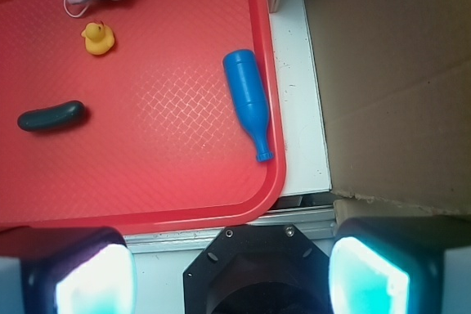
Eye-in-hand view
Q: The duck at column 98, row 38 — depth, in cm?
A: 27.9
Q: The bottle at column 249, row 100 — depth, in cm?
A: 26.0
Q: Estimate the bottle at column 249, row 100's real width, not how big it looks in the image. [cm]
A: 3.2
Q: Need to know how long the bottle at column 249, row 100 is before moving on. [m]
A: 0.113
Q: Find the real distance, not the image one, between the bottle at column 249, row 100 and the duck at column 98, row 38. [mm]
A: 173
